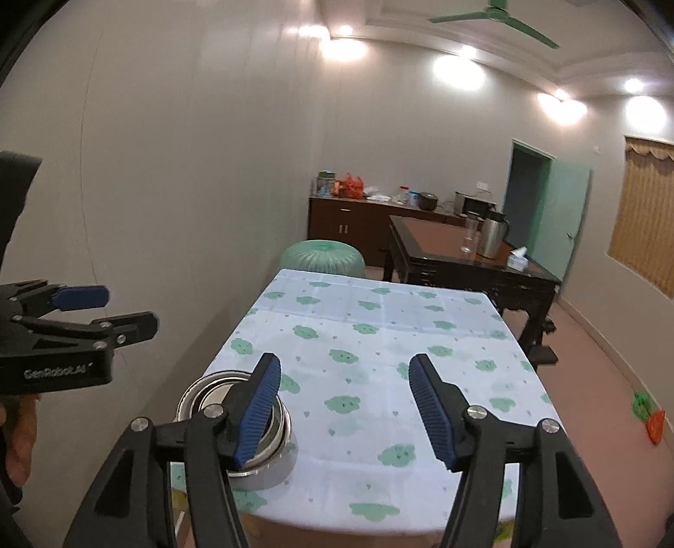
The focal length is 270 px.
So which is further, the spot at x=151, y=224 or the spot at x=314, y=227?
The spot at x=314, y=227.

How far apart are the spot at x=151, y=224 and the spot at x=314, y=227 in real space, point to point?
2.55 m.

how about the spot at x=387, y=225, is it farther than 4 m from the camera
No.

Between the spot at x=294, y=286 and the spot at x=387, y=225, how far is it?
2.36 m.

